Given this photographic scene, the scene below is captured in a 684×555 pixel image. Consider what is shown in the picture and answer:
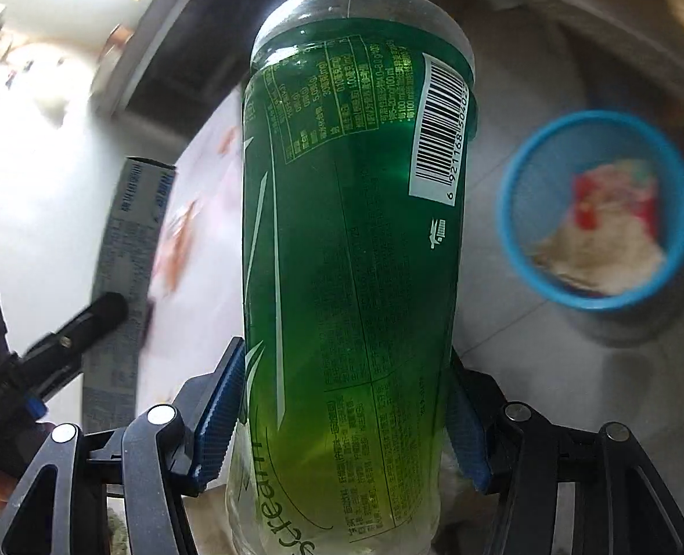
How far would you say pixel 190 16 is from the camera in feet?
3.035

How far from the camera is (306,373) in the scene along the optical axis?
8.3 cm

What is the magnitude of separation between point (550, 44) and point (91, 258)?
1.240 metres

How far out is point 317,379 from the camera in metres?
0.083

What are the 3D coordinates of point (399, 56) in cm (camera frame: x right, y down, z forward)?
(1.6, -6.0, 8.4)

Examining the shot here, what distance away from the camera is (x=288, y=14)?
90 millimetres

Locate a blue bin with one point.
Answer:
[510,224]

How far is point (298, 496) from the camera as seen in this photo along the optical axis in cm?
8.0

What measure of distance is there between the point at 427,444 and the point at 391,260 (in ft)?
0.170

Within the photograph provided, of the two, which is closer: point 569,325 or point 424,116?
point 424,116

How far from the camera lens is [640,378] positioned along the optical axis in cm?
37.2

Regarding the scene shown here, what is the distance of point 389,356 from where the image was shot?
0.276 ft

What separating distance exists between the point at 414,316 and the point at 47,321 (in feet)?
2.783

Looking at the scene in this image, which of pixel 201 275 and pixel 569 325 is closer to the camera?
pixel 201 275

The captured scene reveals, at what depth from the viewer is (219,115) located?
1.754 feet

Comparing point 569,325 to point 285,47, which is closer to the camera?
point 285,47

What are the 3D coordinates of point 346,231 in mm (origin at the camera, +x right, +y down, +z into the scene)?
(1, -11, 83)

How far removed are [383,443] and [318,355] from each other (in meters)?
0.028

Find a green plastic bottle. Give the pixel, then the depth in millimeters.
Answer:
(356, 253), 83 millimeters
